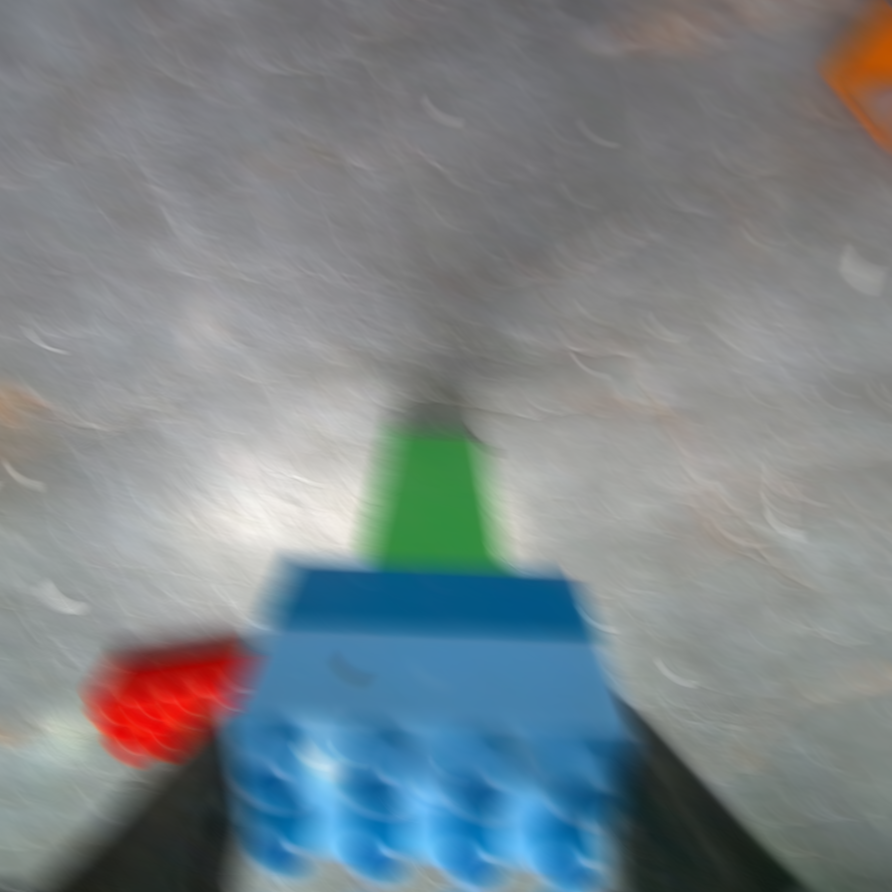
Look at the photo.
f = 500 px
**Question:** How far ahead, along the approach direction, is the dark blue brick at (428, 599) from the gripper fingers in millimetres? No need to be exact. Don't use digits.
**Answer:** Fourteen millimetres

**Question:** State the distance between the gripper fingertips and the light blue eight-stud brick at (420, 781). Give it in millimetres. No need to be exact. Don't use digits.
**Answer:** Sixteen millimetres

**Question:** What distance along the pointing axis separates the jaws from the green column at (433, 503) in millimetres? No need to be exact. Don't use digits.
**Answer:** Fifty-seven millimetres

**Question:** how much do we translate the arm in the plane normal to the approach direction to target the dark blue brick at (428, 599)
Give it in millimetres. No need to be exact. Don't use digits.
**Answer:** Left zero millimetres, then up eighteen millimetres

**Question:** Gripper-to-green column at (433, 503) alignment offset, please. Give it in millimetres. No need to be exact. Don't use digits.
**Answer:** Right one millimetre, then up eleven millimetres

